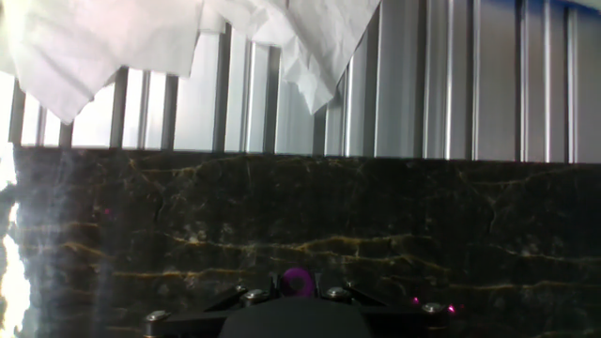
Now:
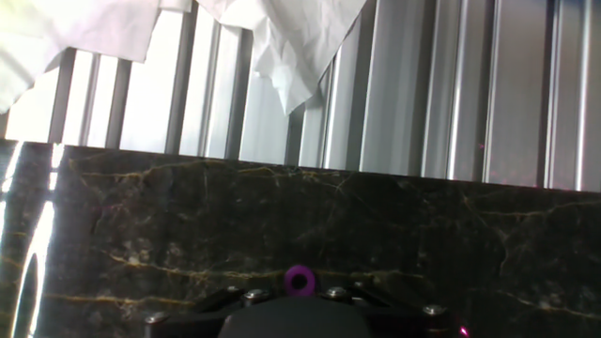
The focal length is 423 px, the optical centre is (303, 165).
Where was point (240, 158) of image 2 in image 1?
[276, 151]
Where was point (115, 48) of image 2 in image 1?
[162, 64]
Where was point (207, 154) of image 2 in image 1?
[247, 149]
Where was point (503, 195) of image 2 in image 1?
[489, 169]
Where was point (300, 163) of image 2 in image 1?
[326, 153]
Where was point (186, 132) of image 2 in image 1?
[229, 133]
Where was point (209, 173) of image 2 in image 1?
[251, 164]
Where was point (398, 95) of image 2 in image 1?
[401, 93]
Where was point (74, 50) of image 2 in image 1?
[127, 69]
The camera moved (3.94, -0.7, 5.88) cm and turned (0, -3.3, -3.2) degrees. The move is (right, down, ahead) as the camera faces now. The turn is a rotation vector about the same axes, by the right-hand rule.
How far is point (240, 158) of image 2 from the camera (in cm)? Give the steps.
Match in image 1: (276, 151)
Lens distortion: small
Corrected for the turn = (276, 151) rotated by (0, 3.3, 3.2) degrees = (301, 150)
Parallax in x = 301 − 240 = 61 px
Pixels from centre = 301 − 303 = -2 px
Depth = (focal length × move right − pixels from centre × move ahead) / parallax = (423 × 3.94 − (-2) × 5.88) / 61 = (1666.62 − (-11.76)) / 61 = 1678.38 / 61 = 27.5 cm
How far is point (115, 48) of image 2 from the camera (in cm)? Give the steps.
Match in image 1: (162, 64)
Lens distortion: small
Corrected for the turn = (162, 64) rotated by (0, 3.3, 3.2) degrees = (194, 59)
Parallax in x = 194 − 115 = 79 px
Pixels from centre = 194 − 303 = -109 px
Depth = (focal length × move right − pixels from centre × move ahead) / parallax = (423 × 3.94 − (-109) × 5.88) / 79 = (1666.62 − (-640.92)) / 79 = 2307.54 / 79 = 29.2 cm
